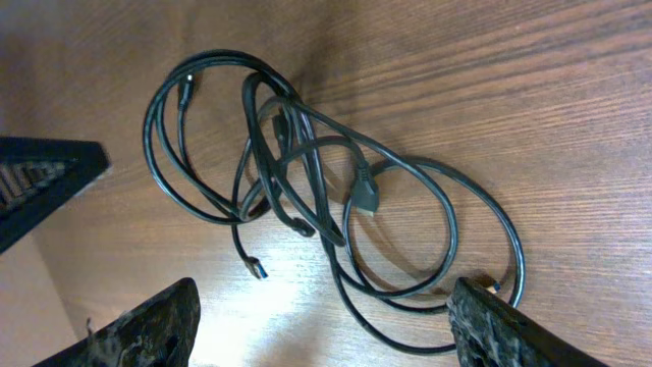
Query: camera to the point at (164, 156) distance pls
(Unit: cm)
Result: 39.0 cm
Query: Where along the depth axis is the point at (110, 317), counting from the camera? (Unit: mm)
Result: 627 mm
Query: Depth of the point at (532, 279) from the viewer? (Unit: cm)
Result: 21.5 cm
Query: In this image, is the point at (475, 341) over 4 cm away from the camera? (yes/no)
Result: Yes
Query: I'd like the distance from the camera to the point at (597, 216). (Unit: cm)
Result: 18.7 cm
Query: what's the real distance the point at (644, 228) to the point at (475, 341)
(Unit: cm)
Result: 16.8 cm
